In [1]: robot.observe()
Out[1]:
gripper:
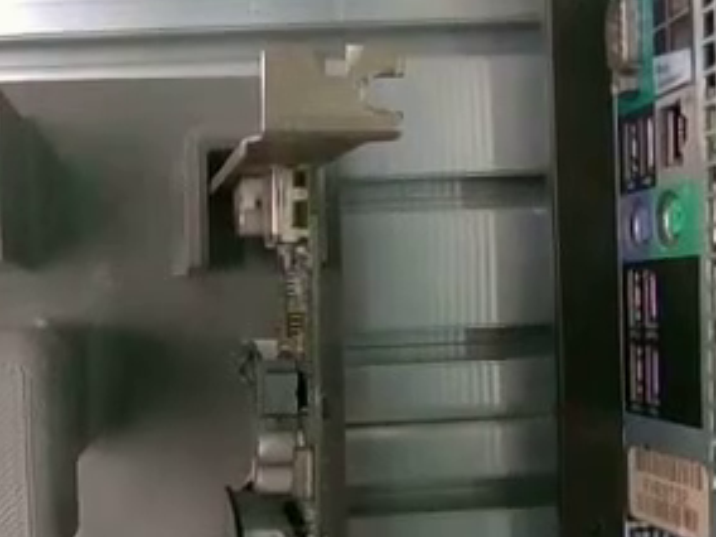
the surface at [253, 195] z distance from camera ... 20cm
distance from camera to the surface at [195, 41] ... 26cm
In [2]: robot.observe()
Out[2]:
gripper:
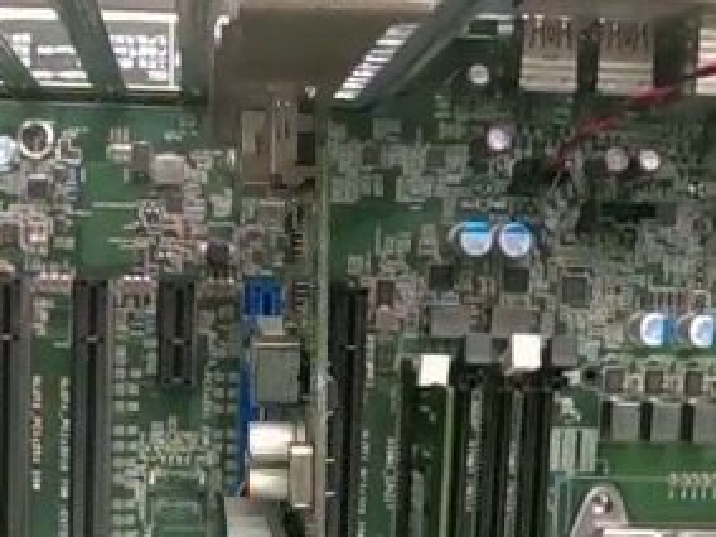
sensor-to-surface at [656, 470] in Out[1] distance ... 24cm
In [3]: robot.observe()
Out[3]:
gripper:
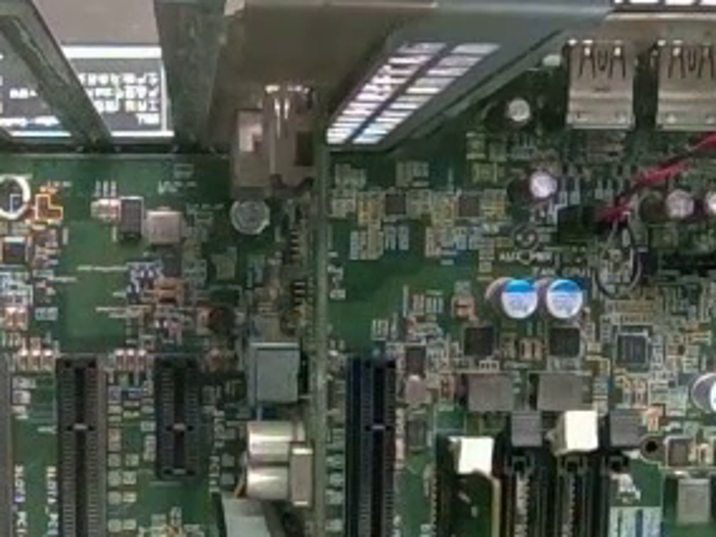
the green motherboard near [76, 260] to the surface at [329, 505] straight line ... 7cm
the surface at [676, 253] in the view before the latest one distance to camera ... 26cm
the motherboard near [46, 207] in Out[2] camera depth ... 24cm
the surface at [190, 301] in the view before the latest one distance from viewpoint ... 24cm
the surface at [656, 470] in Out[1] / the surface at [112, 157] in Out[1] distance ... 15cm
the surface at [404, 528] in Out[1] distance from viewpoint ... 26cm
